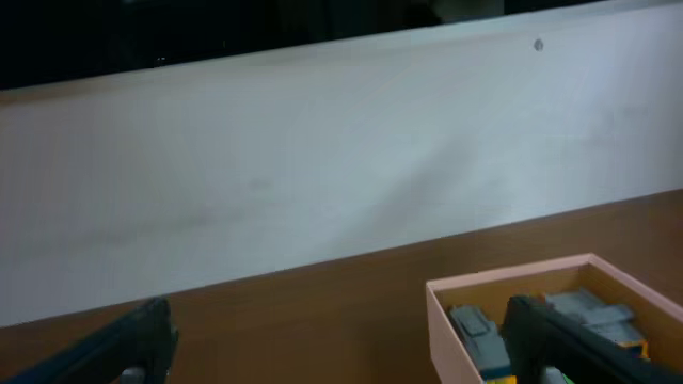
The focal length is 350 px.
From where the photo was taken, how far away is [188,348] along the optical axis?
1.591ft

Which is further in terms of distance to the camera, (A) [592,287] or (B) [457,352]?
(A) [592,287]

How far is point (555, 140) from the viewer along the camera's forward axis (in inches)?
26.13

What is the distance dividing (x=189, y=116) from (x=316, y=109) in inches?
8.23

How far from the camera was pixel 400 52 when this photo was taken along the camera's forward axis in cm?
58.3

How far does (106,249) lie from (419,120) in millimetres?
599

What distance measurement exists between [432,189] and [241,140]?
35.8 cm

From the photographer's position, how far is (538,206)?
0.697 metres

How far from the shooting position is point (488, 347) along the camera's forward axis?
1.039 ft

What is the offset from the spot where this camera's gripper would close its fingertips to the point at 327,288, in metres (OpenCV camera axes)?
(-0.025, 0.126, 0.481)

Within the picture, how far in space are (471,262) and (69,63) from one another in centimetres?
72.8

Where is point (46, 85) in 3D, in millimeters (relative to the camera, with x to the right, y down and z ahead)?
(-459, -166, 532)

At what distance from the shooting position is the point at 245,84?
1.854 feet

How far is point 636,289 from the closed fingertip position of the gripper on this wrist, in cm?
36.1

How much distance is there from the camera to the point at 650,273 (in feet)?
1.594

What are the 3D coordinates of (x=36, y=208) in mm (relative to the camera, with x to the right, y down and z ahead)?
(-510, 27, 572)

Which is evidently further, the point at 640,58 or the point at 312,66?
the point at 640,58

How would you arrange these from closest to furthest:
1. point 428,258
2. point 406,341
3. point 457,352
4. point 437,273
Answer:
point 457,352, point 406,341, point 437,273, point 428,258

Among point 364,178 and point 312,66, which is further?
point 364,178

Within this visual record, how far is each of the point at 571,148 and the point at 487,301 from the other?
45.9cm

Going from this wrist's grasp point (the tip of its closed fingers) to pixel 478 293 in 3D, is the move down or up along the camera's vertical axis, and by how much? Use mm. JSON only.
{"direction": "down", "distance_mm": 77}

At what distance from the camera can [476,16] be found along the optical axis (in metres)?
0.599

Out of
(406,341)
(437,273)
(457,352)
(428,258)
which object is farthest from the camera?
(428,258)

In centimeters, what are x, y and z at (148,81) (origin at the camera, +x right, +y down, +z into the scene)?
(-30.8, -17.7, 54.7)

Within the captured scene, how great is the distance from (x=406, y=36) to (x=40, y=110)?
0.596 metres

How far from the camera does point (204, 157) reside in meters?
0.586

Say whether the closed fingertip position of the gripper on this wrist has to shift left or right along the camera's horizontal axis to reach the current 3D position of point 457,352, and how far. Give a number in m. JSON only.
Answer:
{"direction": "right", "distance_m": 0.099}
